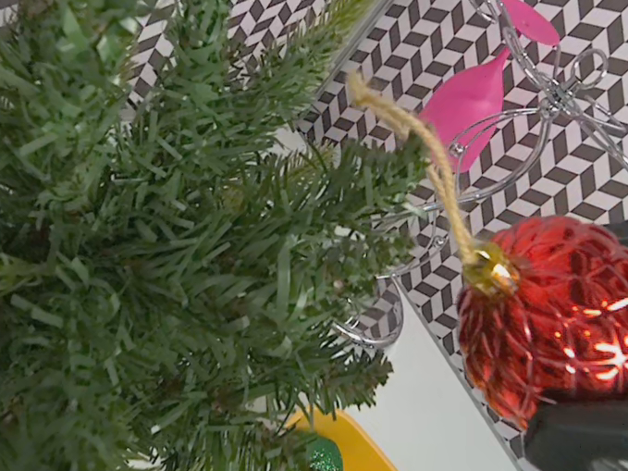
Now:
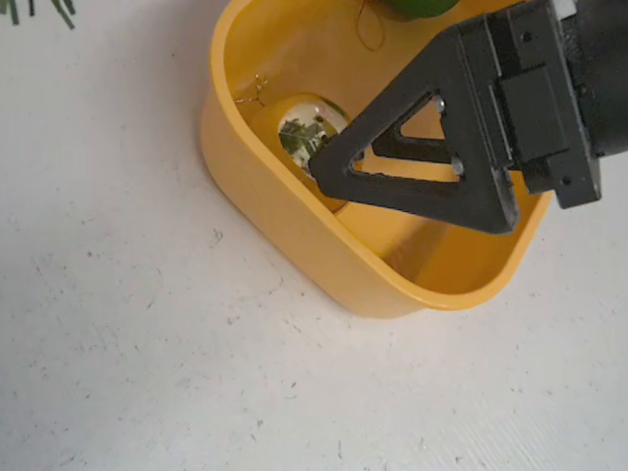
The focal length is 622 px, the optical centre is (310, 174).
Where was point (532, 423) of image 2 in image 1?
out of view
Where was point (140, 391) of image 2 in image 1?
out of view
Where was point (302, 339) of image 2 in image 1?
out of view
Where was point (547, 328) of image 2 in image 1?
out of view
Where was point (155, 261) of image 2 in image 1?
out of view
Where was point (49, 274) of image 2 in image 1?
out of view
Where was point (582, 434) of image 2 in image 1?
out of view
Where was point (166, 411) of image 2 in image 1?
out of view
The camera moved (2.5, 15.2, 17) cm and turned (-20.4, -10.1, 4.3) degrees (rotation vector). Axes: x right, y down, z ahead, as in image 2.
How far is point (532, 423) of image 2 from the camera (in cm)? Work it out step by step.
Same point in image 1: out of view, so can't triangulate
Depth by eye ≈ 33.7 cm
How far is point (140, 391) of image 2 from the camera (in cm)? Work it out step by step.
Same point in image 1: out of view, so can't triangulate
Depth by eye ≈ 25.7 cm
